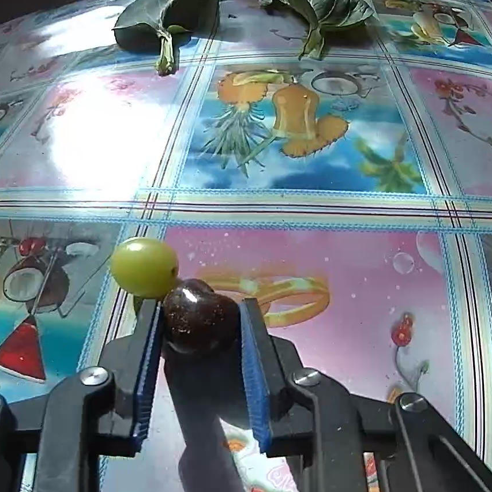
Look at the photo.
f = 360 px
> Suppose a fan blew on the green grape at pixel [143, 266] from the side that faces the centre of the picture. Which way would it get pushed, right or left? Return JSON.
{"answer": "left"}
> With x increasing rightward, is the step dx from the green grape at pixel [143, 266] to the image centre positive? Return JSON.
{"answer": "yes"}
